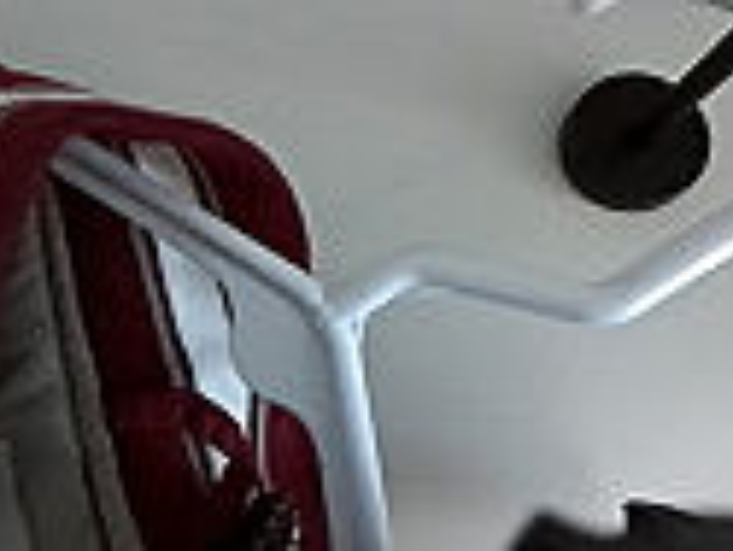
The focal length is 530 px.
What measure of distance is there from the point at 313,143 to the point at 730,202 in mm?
129

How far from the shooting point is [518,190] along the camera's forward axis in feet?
0.531

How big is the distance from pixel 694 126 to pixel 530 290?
0.228 feet

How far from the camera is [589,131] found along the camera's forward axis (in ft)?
0.525

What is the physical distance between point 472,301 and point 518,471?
5.2 cm

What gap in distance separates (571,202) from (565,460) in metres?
0.078

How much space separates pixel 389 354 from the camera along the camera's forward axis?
156mm

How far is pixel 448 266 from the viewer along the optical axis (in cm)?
15.9

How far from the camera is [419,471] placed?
153mm

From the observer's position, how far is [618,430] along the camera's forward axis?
0.511 feet

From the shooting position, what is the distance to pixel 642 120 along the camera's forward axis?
0.502ft

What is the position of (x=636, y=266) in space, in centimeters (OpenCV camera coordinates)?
(8.2, -0.3, 16.0)

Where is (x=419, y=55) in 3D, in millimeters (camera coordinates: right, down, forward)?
(17, -69, 167)

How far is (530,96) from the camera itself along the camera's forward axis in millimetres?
165
